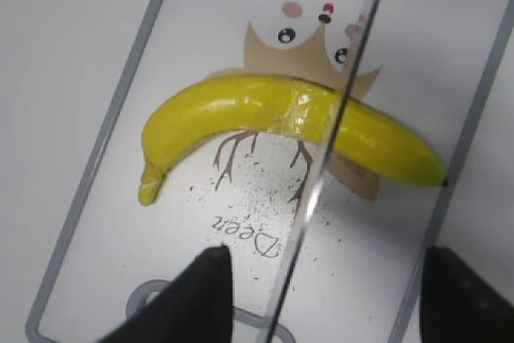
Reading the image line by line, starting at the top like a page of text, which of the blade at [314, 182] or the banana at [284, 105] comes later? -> the blade
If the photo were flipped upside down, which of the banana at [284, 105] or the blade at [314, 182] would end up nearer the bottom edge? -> the banana
